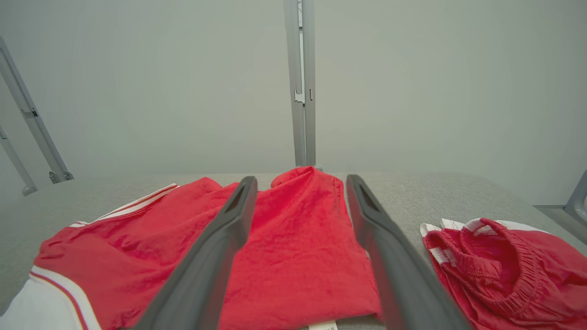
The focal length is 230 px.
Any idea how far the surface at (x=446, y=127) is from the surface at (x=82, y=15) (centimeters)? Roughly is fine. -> 119cm
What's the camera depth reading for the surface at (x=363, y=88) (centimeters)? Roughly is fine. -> 69cm
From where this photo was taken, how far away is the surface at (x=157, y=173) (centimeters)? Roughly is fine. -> 88cm
